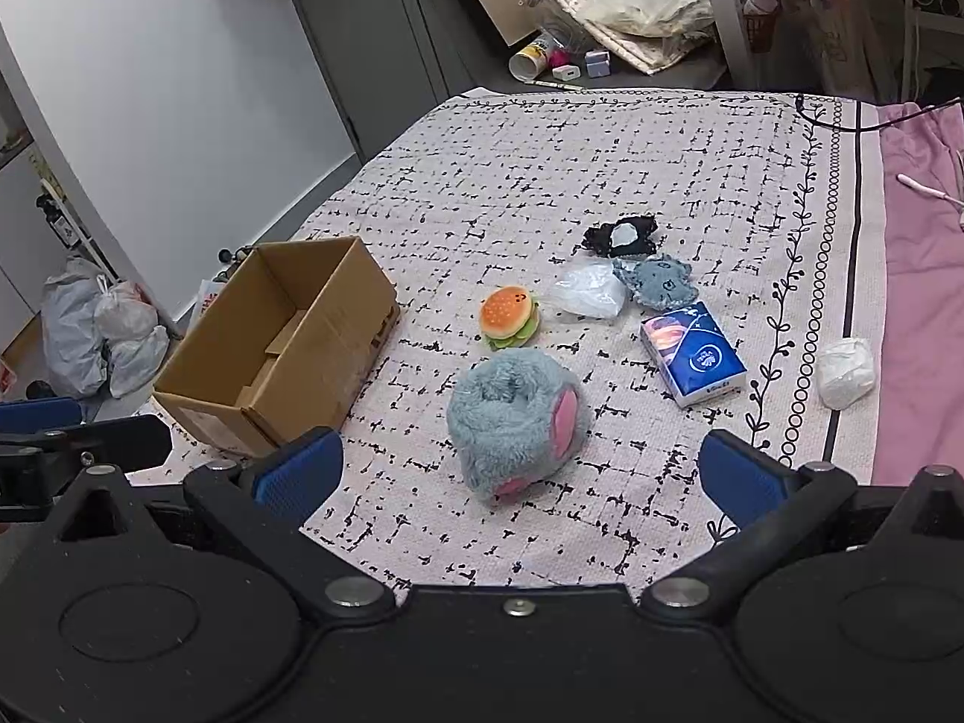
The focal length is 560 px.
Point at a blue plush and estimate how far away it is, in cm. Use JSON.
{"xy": [515, 428], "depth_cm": 32.8}
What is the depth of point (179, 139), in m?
1.343
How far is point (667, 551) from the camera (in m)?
0.309
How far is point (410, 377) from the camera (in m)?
0.479
